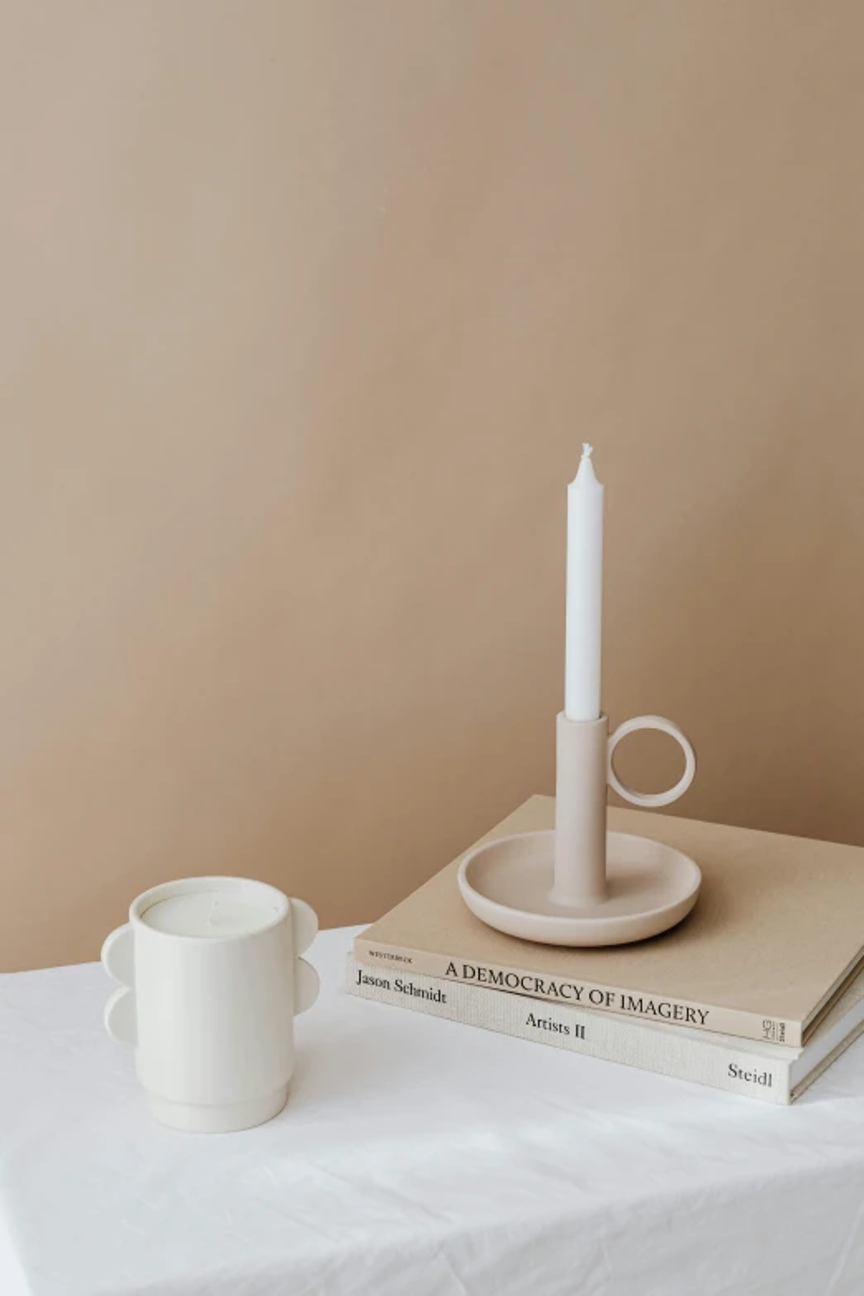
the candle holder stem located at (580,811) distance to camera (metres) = 1.3
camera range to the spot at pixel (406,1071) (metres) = 1.2
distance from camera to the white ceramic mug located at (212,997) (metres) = 1.1
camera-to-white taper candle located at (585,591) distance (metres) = 1.3
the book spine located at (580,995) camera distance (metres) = 1.3
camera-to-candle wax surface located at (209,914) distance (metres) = 1.2
